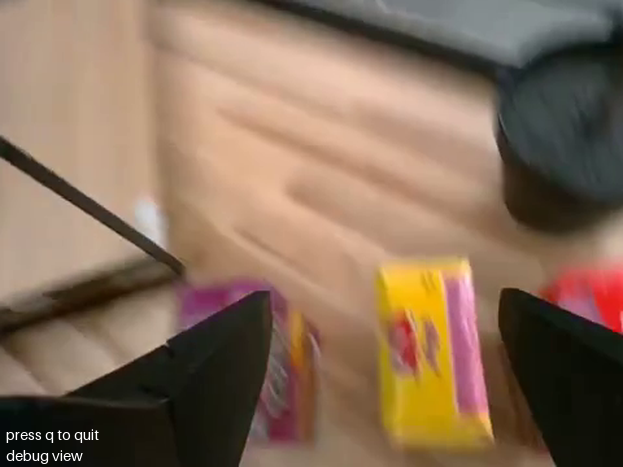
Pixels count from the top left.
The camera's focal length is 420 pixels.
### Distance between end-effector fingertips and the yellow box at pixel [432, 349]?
Around 6.1 cm.

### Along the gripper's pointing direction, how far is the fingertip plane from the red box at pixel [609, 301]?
Around 5.1 cm.

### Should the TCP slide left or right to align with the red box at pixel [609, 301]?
Right.

